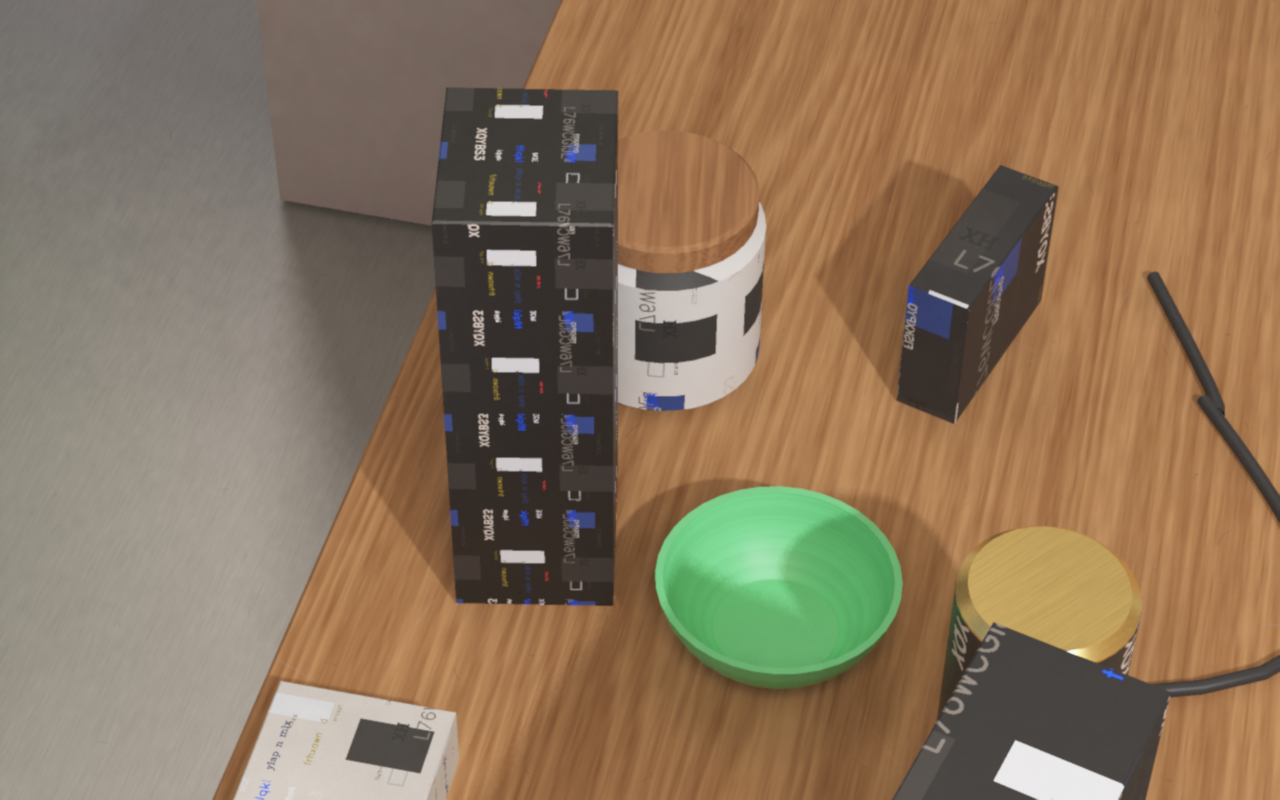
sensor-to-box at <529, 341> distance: 1.00 m
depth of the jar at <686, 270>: 1.12 m
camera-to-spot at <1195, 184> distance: 1.29 m
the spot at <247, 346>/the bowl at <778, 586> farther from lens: The spot at <247, 346>
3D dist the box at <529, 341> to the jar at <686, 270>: 0.14 m
